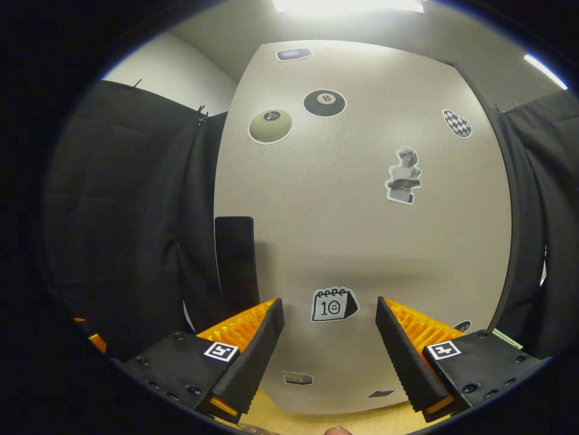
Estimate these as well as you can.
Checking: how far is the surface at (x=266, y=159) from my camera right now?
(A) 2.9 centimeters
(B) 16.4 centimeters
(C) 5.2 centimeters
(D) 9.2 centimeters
B
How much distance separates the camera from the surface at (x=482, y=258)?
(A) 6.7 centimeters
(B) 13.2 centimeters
B
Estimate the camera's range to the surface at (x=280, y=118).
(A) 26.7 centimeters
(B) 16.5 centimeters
B
